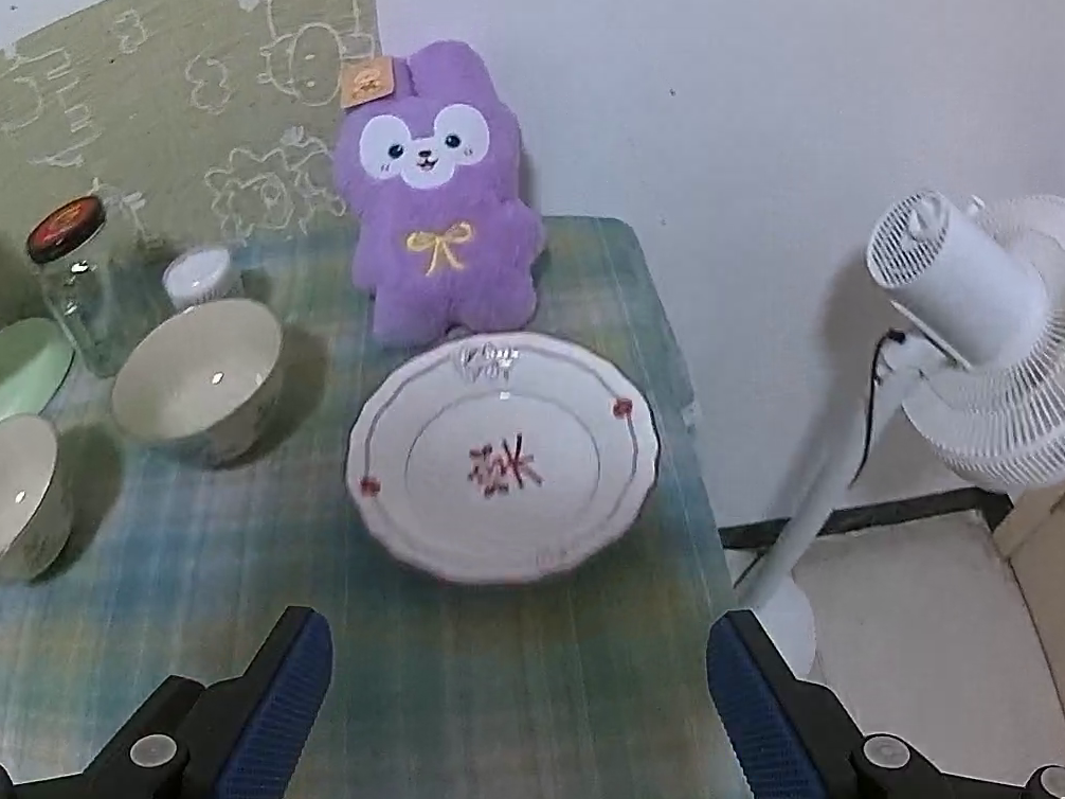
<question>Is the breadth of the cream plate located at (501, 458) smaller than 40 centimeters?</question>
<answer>yep</answer>
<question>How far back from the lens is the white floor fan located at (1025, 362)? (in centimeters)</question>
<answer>approximately 42.7 centimeters</answer>
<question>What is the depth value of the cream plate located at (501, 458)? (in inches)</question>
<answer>approximately 15.6 inches</answer>
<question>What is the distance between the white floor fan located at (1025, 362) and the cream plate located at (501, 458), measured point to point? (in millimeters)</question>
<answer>approximately 447 millimeters</answer>
